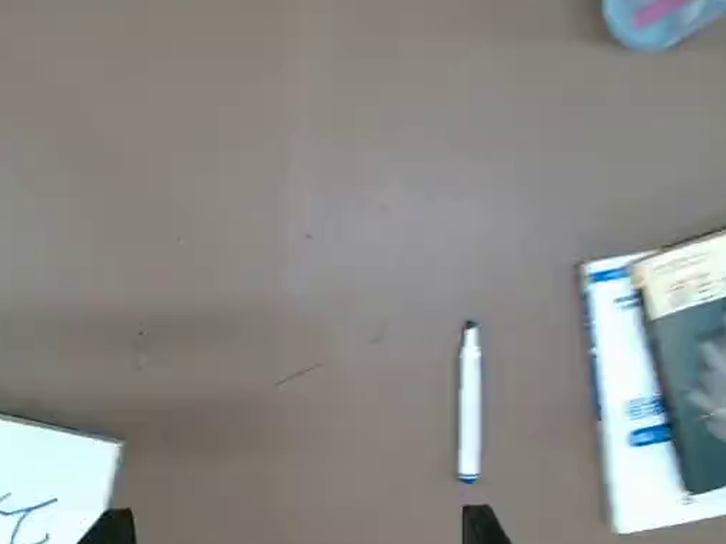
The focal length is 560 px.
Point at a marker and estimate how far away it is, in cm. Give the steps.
Location: (470, 351)
Edges: (469, 481), (471, 322)
Size in pixels = √((471 - 469)² + (481 - 322)²) = 159 px
Actual size ≈ 13.5 cm
Depth = focal length · actual size / size in pixels = 560 · 13.5 / 159 = 47.5 cm
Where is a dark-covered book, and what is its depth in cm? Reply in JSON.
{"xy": [715, 294], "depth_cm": 44.9}
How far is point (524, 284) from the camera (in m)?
0.466
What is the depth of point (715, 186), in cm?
47.2
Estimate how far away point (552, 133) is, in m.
0.458
